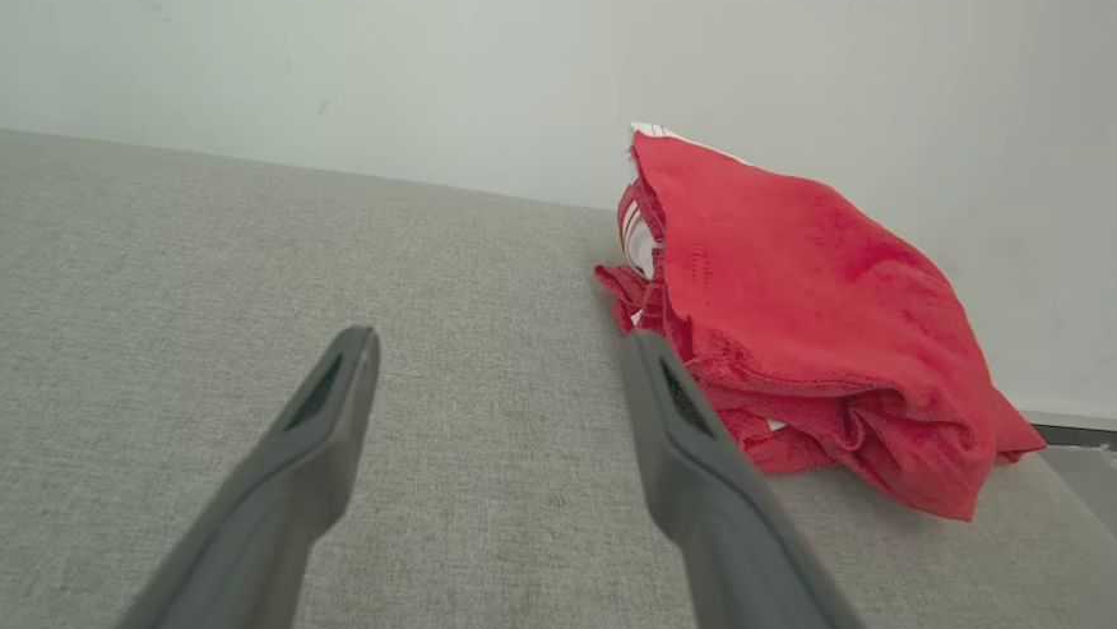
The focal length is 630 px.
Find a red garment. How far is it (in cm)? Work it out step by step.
Pixel: (806, 313)
Opposite edges: (634, 151), (974, 498)
Size in the image = √((974 − 634)² + (498 − 151)²) = 486 px
Actual size ≈ 19.5 cm
Distance from the camera = focal length × actual size ÷ size in the image = 630 × 19.5 ÷ 486 = 25.3 cm
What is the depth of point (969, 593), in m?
0.232
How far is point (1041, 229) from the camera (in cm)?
75.6
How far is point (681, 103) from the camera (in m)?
0.650
